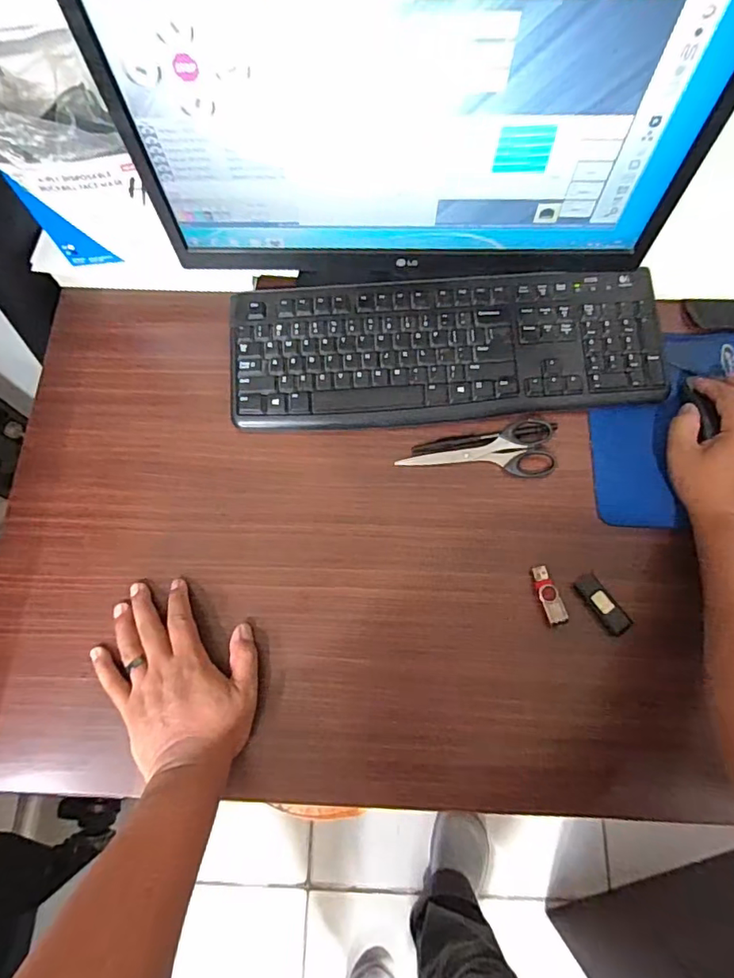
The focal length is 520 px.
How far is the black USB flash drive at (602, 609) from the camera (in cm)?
46.9
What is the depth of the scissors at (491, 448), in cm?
51.5
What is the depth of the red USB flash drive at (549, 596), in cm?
47.2
